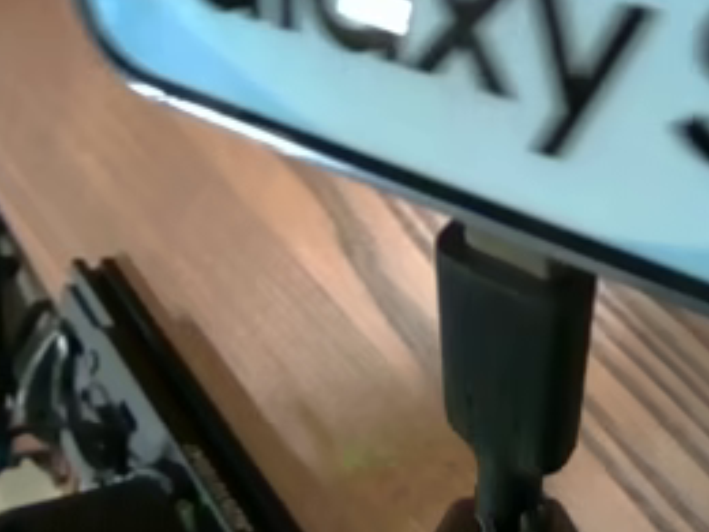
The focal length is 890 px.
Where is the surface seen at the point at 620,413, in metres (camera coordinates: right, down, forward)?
(0.070, 0.039, 0.226)

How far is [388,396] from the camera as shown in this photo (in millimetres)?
295

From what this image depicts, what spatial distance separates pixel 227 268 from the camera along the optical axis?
0.36 metres

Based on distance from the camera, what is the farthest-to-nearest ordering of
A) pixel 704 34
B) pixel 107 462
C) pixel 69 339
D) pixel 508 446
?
1. pixel 69 339
2. pixel 107 462
3. pixel 508 446
4. pixel 704 34

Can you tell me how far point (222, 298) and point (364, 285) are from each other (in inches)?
3.41

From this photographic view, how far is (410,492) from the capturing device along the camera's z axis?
0.29 m

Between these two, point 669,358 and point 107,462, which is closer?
point 669,358

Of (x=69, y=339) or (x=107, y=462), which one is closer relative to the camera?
(x=107, y=462)

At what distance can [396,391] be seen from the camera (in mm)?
292

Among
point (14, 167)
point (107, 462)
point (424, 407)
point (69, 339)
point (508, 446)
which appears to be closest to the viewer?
point (508, 446)

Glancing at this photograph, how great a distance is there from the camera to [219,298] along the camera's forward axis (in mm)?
369

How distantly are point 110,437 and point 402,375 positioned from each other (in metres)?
0.14

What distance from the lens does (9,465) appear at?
89.82 inches

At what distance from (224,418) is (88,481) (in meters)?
0.06

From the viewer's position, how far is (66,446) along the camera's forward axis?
15.84 inches

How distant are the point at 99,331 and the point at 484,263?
0.33 meters

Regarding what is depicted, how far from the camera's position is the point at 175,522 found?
32.8 centimetres

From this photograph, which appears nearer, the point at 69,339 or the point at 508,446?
the point at 508,446

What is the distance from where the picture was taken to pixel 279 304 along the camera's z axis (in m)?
0.34

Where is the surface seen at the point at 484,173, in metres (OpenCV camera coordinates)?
(0.008, -0.005, 0.050)

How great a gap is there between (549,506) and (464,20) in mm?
57

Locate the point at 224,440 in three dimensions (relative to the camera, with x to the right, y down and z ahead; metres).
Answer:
(-0.048, 0.068, 0.364)
